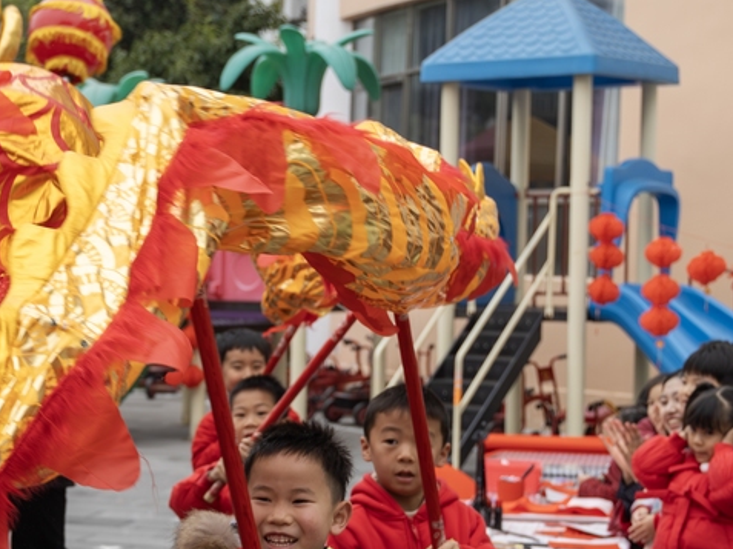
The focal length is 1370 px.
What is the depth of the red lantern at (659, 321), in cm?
891.4
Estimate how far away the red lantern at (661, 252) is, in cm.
914.1
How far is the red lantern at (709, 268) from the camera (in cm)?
932.8
